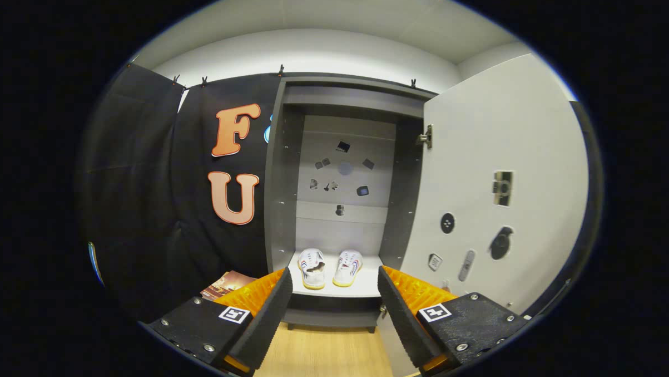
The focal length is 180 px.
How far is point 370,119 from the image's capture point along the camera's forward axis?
0.620 metres

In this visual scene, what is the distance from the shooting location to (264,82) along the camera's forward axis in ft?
2.507

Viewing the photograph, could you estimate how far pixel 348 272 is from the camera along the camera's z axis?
507mm

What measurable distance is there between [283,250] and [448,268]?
436mm

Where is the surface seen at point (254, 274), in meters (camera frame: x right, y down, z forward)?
(-0.455, 0.549, 0.850)

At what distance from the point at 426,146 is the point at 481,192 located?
0.664ft

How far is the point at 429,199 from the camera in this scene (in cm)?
34.1

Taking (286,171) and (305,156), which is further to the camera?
(305,156)

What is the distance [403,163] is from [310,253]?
469 millimetres

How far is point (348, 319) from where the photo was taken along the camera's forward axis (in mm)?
479

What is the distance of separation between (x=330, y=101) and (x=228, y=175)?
65.6cm

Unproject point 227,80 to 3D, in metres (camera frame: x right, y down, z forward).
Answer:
(-0.630, -0.739, 0.748)

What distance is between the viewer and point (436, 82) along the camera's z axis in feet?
3.163

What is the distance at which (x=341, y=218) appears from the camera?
2.229ft

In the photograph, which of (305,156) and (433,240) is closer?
(433,240)

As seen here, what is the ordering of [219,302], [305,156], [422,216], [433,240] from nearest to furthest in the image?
1. [219,302]
2. [433,240]
3. [422,216]
4. [305,156]

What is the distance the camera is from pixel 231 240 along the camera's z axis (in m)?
0.825

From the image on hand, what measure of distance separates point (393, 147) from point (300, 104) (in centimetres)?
41.6

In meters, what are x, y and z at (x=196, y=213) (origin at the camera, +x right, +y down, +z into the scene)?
(-0.789, 0.154, 0.814)

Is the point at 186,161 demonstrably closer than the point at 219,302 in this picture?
No

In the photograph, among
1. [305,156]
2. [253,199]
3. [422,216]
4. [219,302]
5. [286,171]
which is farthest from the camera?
[253,199]

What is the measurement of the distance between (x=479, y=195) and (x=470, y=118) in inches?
5.72

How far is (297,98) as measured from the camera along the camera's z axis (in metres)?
0.372
